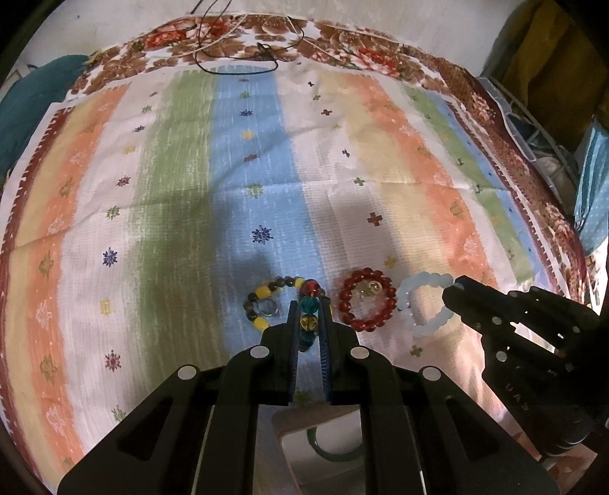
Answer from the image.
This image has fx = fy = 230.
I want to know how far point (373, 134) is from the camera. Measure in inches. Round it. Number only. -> 15
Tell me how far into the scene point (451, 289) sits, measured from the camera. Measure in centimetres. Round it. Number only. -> 14
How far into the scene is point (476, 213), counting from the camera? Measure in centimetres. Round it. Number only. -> 37
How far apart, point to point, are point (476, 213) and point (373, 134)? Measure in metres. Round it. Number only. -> 0.25
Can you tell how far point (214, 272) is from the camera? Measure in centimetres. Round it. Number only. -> 23
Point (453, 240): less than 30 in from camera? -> yes
